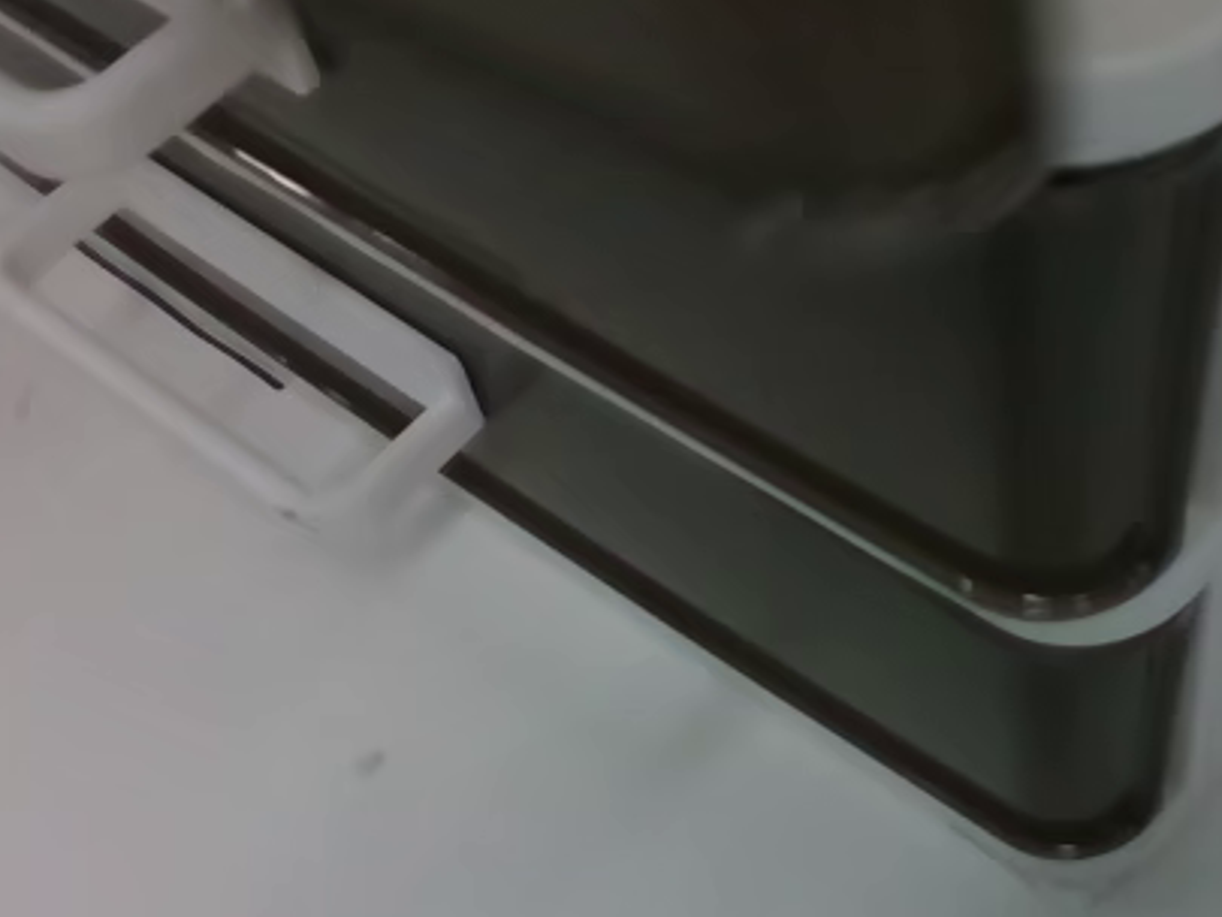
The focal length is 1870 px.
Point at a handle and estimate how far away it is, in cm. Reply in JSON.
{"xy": [375, 342], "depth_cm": 31.0}
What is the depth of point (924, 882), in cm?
32.0
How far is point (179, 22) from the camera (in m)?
0.220
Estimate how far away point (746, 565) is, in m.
0.285
